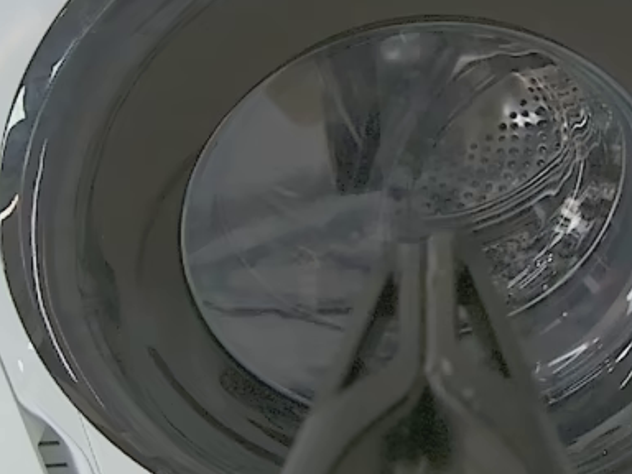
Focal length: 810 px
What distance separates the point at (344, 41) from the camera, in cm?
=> about 40.2 cm
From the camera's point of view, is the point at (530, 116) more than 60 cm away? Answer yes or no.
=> no
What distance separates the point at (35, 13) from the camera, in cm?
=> about 42.8 cm
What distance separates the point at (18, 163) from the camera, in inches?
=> about 16.9 in
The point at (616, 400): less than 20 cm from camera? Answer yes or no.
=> no
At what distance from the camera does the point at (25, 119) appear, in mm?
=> about 413 mm
